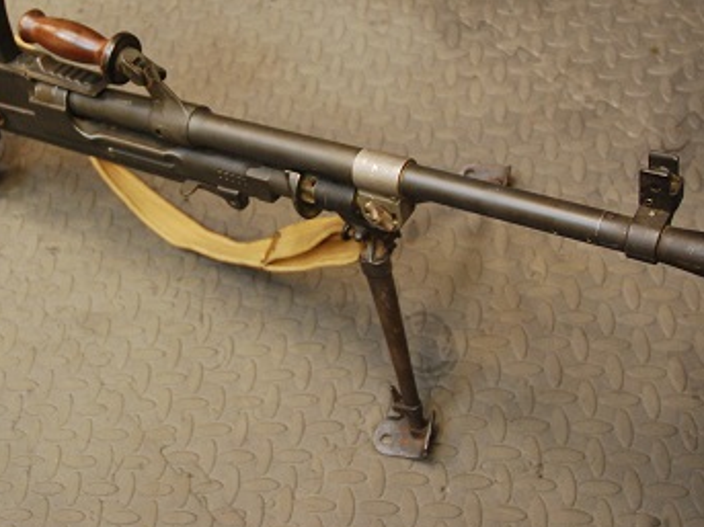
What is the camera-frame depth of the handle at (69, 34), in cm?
84.5
